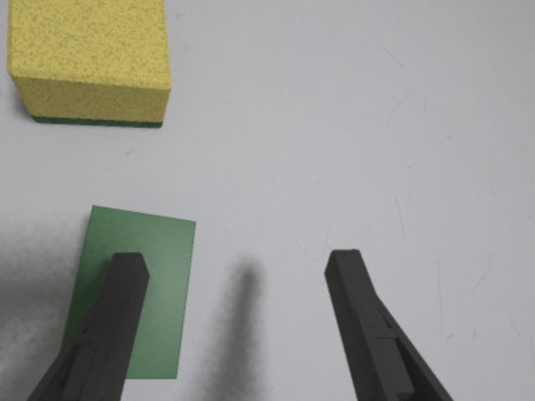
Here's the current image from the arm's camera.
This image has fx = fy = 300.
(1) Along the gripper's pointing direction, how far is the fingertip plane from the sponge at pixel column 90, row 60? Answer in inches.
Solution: 2.5 in.
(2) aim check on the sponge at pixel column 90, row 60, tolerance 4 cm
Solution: No.
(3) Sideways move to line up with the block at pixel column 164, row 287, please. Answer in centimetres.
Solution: Left 3.0 cm.
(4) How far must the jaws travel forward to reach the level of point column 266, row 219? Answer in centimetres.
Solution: 5.8 cm.
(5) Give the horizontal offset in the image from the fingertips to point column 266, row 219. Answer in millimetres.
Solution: Right 18 mm.
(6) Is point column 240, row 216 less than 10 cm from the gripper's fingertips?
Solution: Yes.
